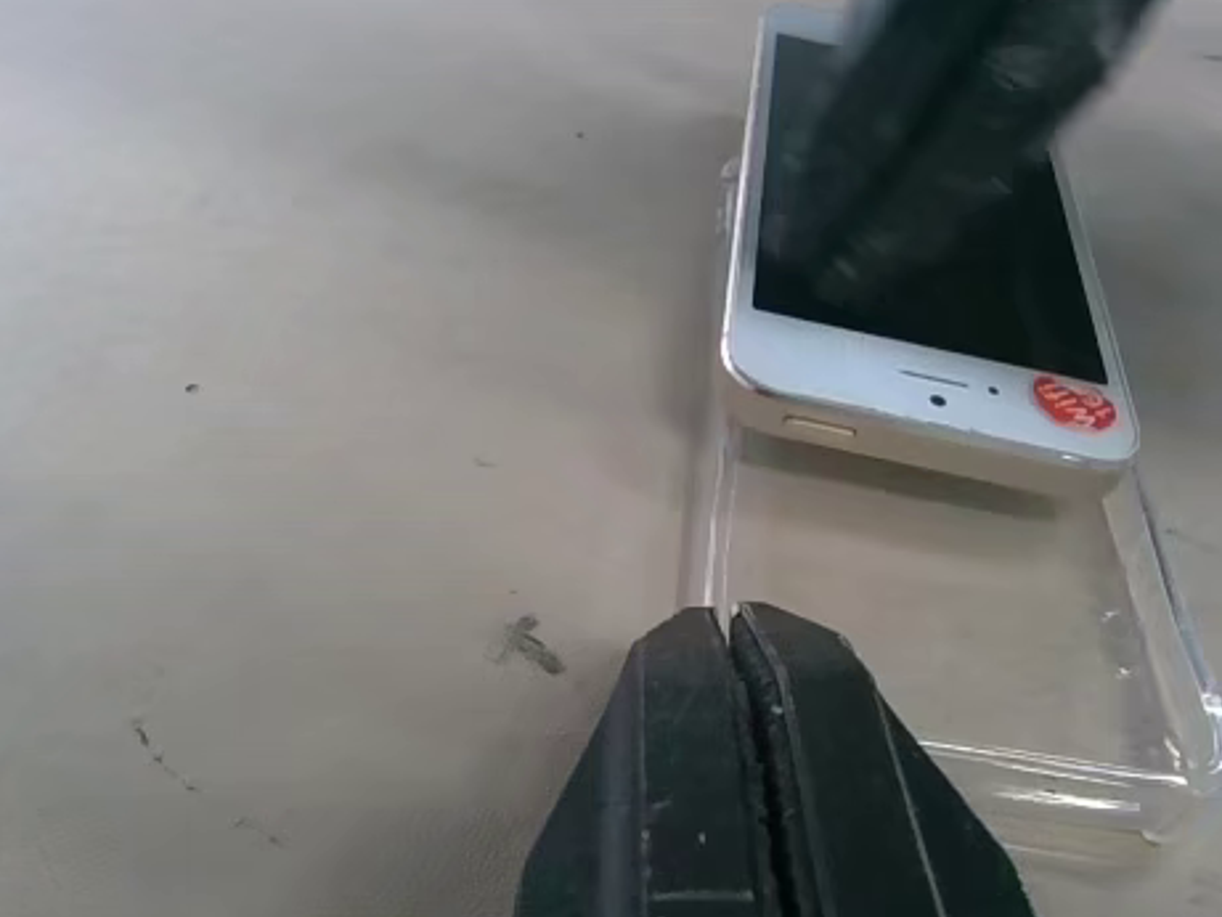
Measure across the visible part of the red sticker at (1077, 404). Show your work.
Real size ≈ 1.1 cm
Endpoints: (1034, 394), (1116, 414)
Size in the image = √((1116 - 1034)² + (414 - 394)²) = 84 px
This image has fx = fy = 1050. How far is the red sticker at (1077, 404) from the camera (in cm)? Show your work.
Distance from the camera = focal length · real size / size in the image = 1050 · 1.1 / 84 = 13.8 cm
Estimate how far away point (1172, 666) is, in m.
0.122
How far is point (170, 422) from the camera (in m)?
0.124
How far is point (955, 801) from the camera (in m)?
0.066
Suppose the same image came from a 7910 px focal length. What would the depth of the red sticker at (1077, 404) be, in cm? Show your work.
Distance from the camera = focal length · real size / size in the image = 7910 · 1.1 / 84 = 103.6 cm
